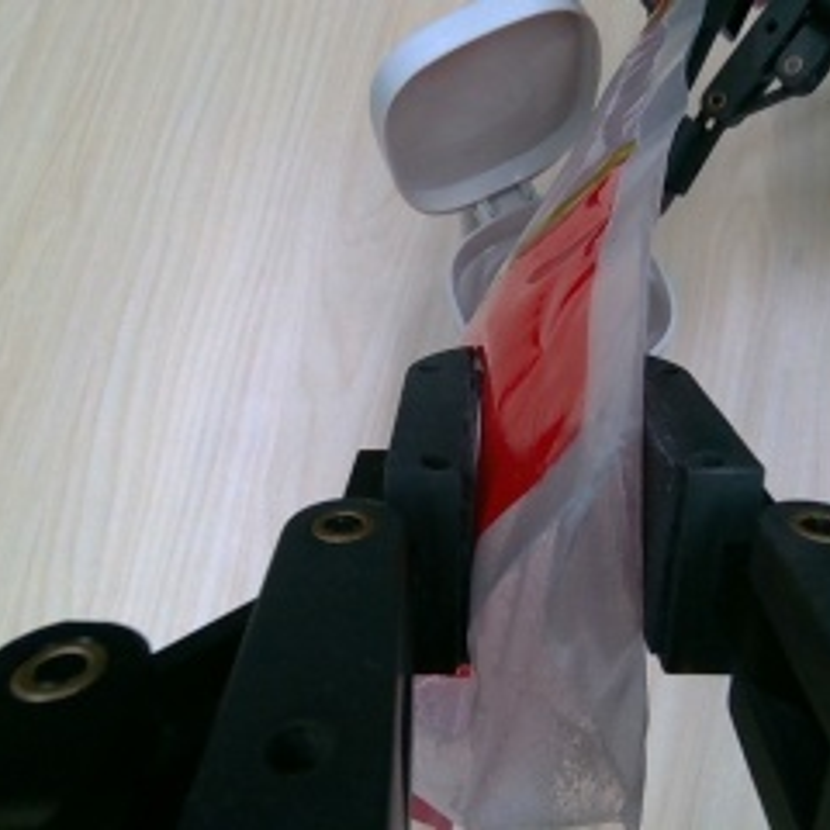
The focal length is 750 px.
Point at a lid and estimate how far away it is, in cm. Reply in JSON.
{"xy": [485, 81], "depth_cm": 23.3}
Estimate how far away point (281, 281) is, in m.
0.387
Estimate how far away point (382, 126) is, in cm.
21.9
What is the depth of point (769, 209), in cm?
38.1
